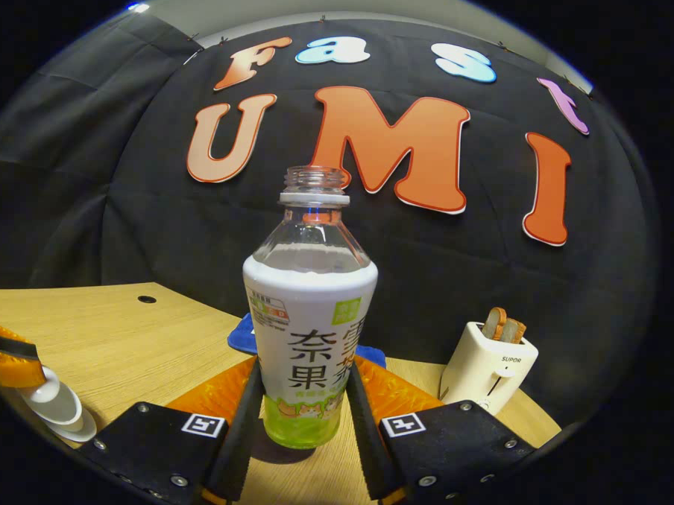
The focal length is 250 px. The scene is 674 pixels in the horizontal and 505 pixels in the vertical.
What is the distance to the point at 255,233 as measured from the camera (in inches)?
19.53

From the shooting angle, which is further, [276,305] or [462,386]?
[462,386]

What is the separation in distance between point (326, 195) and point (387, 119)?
454mm

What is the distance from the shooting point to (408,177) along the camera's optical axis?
0.415 m

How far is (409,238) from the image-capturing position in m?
0.425

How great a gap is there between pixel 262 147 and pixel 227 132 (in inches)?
5.87

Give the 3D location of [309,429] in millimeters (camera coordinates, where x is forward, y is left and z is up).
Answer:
(109, 11, -124)

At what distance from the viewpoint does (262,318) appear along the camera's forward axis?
8.9 centimetres

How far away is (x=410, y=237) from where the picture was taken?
425 mm

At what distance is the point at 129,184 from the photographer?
591 mm

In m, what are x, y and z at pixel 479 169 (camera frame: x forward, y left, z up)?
(0.384, -0.287, 0.182)

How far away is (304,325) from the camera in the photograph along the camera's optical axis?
0.085 metres

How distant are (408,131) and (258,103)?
393 mm

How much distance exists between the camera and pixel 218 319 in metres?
0.461

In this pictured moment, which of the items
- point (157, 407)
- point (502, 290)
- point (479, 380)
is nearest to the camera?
point (157, 407)

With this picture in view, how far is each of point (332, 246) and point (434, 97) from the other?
55.0 centimetres

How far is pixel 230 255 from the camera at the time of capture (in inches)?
20.21

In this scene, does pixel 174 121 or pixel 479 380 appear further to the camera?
pixel 174 121

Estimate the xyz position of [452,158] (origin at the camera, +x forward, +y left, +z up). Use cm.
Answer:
(39.4, -23.1, 20.5)

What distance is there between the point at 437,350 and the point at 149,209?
2.990ft

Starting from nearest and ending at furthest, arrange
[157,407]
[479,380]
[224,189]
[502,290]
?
[157,407] → [479,380] → [502,290] → [224,189]

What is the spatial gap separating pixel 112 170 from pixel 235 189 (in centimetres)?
67.1
